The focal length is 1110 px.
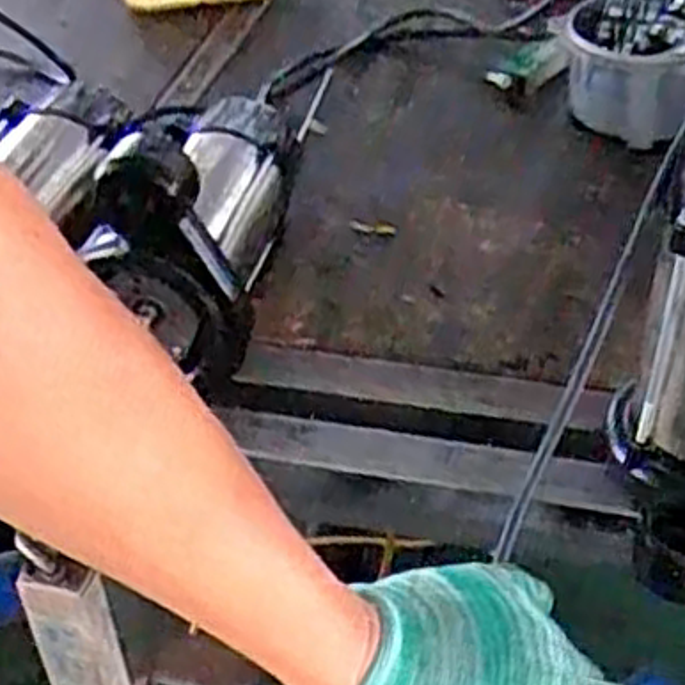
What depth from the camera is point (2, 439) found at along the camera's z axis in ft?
1.179

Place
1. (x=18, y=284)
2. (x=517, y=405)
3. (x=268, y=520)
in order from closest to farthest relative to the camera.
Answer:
(x=18, y=284) < (x=268, y=520) < (x=517, y=405)

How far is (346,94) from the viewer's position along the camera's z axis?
1019 mm

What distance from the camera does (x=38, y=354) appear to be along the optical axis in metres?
0.348

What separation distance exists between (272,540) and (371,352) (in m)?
0.330

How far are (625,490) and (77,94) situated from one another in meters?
0.626

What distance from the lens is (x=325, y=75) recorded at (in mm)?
1024

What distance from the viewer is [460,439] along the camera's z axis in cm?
68.1

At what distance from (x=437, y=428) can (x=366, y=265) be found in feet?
0.583

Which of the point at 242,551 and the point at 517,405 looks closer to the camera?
the point at 242,551

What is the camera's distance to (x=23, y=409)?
35.5cm

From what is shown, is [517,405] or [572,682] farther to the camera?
[517,405]

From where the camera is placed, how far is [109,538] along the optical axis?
1.271ft

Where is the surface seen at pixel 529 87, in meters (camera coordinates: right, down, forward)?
(0.173, -0.233, 1.029)

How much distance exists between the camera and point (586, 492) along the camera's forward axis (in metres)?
0.632

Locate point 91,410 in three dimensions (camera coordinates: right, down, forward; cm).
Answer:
(-8.2, 2.3, 36.1)

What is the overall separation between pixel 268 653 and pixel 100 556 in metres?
0.089

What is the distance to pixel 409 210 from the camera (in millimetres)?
875

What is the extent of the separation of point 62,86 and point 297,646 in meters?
0.696

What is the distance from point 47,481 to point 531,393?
0.399 metres

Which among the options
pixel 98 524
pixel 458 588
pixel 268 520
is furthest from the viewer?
pixel 458 588

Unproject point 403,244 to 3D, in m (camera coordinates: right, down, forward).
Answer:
(0.047, -0.074, 0.845)

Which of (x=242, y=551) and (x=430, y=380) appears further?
(x=430, y=380)
